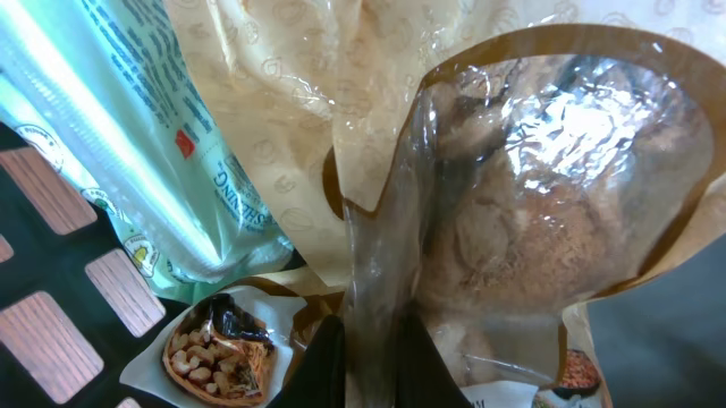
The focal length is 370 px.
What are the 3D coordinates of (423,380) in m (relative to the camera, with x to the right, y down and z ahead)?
(0.010, 0.031, 0.065)

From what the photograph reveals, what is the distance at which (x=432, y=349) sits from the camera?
0.247ft

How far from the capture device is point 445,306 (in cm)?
11.3

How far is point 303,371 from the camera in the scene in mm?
67

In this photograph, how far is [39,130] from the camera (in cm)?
8.8

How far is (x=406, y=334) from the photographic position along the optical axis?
8.3 cm

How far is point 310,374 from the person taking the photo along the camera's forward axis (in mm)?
66

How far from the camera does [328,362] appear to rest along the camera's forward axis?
0.070 metres

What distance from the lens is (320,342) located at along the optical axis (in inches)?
2.96

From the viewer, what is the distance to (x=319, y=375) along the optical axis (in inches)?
2.65
